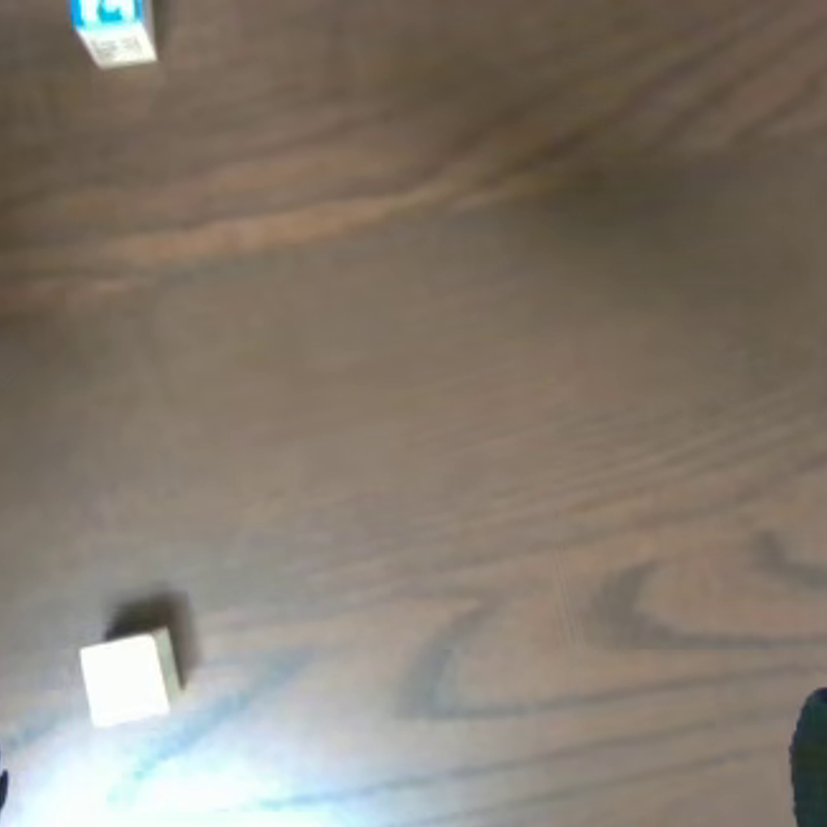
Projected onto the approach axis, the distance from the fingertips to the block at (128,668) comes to 19.3 centimeters.
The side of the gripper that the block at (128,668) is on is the left.
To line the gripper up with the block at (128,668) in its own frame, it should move 10.4 centimeters left and 14.6 centimeters down.
